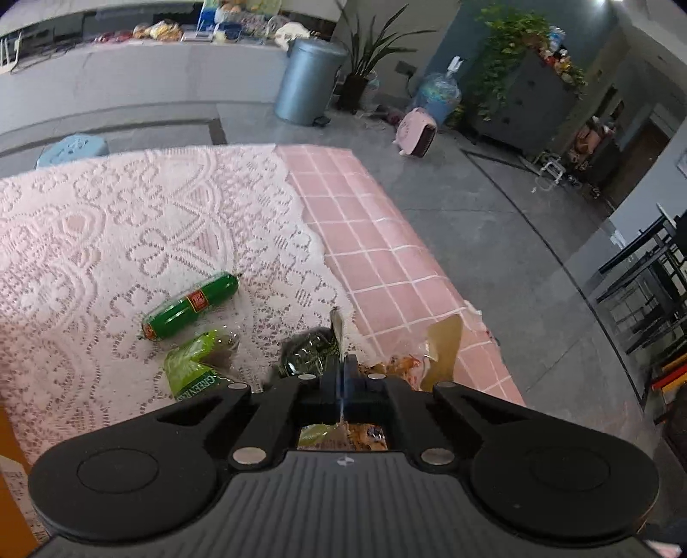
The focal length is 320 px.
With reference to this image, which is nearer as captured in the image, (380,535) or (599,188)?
(380,535)

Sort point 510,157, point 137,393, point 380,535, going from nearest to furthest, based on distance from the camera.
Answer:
point 380,535
point 137,393
point 510,157

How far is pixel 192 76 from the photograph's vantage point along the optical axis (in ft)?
3.555

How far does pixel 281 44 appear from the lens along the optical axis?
116.2cm

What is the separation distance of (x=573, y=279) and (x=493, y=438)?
1924mm

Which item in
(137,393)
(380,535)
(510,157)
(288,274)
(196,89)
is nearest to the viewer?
(380,535)

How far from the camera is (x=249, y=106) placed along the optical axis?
1.325 meters

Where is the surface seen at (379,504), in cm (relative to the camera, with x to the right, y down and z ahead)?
(0.6, 3.9, 4.8)

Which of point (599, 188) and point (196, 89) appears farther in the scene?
point (599, 188)

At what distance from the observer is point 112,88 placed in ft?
2.989

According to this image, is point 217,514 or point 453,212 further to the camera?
point 453,212

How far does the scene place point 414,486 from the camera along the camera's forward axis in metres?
0.052

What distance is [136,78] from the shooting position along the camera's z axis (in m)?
0.947

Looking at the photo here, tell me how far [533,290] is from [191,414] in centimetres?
143.8

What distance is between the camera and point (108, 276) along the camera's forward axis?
0.216 meters

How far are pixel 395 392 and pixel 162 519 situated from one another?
7.0 centimetres

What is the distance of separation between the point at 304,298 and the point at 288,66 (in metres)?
1.370

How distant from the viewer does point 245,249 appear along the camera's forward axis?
28.8 cm

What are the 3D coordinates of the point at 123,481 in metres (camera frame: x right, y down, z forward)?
(-0.045, 0.039, 0.044)

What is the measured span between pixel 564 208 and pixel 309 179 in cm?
284.0

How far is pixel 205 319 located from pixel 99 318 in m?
0.090

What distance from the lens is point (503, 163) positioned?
2236 mm

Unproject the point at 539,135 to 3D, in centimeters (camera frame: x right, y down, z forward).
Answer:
(191.0, -149.6, 248.1)
